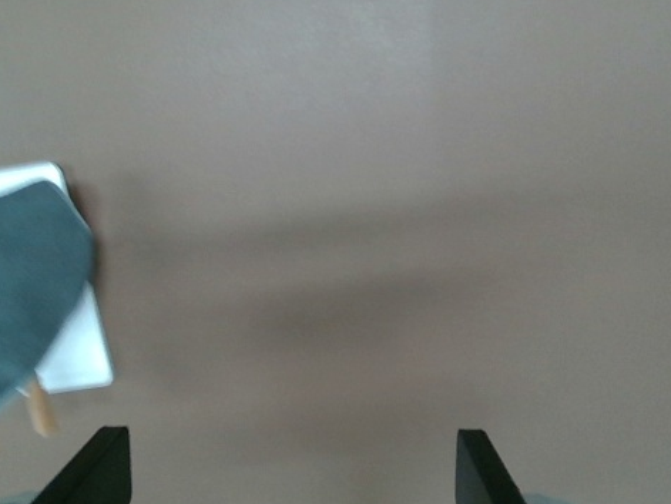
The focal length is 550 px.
The distance between the lens and the rack at column 71, row 359 is 23.7 inches.
In this image, the depth of pixel column 520, row 252 is roughly 22.3 inches.
The estimated depth of pixel column 382, row 258 from the camera is 22.5 inches.
Pixel column 408, row 385 appears at a camera distance of 24.1 inches.
Looking through the camera, pixel column 118, row 64 is about 20.3 inches away.
The direct distance between pixel column 118, row 64 and the rack at column 71, row 359 works out to 12.5 inches.
Measured from the camera, pixel column 89, row 429 is 24.9 inches away.
From the look of it, pixel column 547, row 368 is 23.8 inches from the camera.
